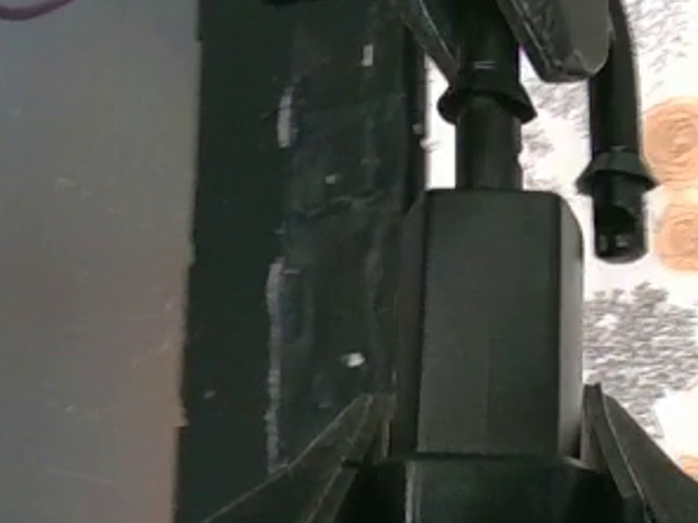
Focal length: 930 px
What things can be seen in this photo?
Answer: There are black mechanical parts, a scuffed dark strip, a smooth grey surface, and a white patterned surface with grey patches and orange-tan round shapes.
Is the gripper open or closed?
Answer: It isn't clear from this photo whether the gripper is open or closed.
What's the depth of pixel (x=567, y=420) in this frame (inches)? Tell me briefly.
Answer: 4.0 inches from the camera.
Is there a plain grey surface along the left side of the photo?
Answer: Yes, a plain grey surface runs along the left side.
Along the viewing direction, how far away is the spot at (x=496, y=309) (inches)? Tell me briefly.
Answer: The depth is 4.0 inches.
